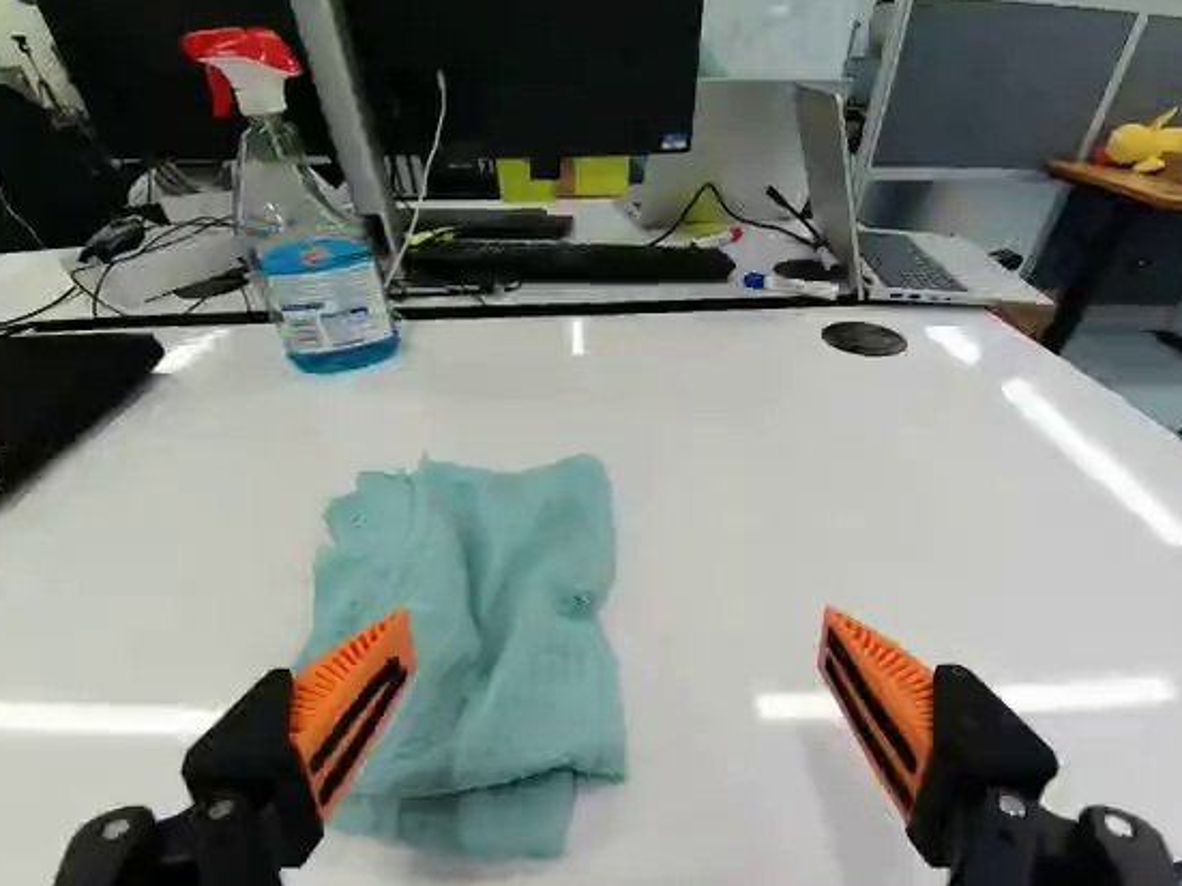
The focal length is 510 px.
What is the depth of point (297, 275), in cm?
46.3
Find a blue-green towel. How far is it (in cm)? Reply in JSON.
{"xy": [496, 558], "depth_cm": 29.7}
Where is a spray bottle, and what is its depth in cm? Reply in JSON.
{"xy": [316, 267], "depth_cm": 46.6}
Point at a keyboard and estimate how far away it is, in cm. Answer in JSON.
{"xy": [473, 262], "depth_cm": 68.2}
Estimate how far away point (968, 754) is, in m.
0.11
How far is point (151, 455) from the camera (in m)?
0.42
